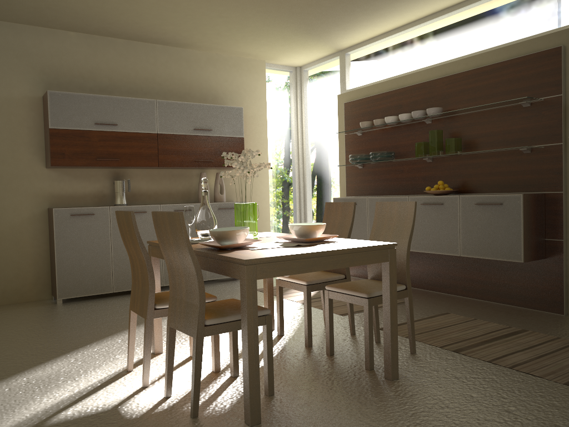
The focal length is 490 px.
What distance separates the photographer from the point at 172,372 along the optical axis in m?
2.69

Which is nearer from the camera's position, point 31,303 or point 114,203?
point 31,303

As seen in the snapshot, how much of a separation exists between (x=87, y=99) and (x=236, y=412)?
4.10 meters

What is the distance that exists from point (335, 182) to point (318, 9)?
2432mm

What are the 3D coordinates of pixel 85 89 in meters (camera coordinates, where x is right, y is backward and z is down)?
(-2.28, -5.65, -1.42)

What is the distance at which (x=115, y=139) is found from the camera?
5509mm

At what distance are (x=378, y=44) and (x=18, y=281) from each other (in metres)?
4.95

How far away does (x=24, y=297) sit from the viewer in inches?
210

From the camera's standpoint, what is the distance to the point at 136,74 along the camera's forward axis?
19.6ft

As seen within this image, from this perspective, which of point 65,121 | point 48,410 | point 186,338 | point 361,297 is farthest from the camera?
point 65,121

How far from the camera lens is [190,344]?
3356mm

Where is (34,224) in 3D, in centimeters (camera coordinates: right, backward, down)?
(-273, -538, 12)

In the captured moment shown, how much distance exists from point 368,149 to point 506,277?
2263 millimetres

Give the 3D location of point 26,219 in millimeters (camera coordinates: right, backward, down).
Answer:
(-2793, -5332, 69)

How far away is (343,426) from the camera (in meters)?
2.30

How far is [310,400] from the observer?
102 inches

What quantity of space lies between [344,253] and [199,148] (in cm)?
384

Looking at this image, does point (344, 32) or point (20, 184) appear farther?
point (344, 32)

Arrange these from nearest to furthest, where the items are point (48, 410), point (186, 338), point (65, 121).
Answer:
point (48, 410) → point (186, 338) → point (65, 121)

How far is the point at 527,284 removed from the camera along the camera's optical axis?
14.5 ft

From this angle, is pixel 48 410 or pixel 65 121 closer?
pixel 48 410

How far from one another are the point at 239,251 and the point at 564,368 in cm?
207

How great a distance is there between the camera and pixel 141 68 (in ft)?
19.7
